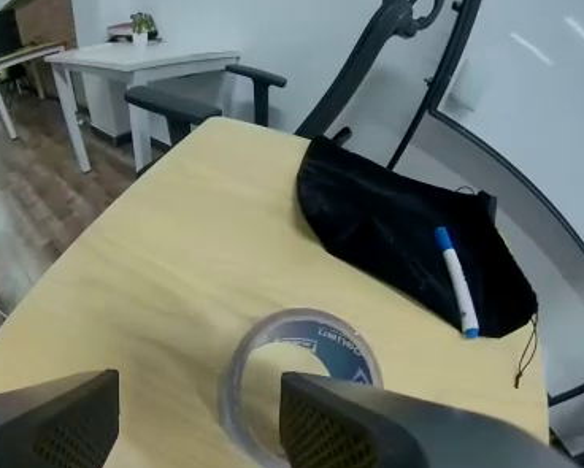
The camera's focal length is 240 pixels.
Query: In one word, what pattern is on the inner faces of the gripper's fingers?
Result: Grid
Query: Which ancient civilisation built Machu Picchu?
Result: Machu Picchu was built by the Inca civilisation.
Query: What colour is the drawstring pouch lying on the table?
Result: Black
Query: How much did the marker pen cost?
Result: The photo can't tell me what the marker pen cost.
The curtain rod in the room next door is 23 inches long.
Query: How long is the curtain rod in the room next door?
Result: 23 inches
Query: How far away from the viewer does the spot at [45, 192] sit? Use inches. Digits only.
Result: 32.8
Query: how much behind the roll at pixel [327, 338] is the spot at [99, 51]
Use inches. Digits only.
Result: 19.3
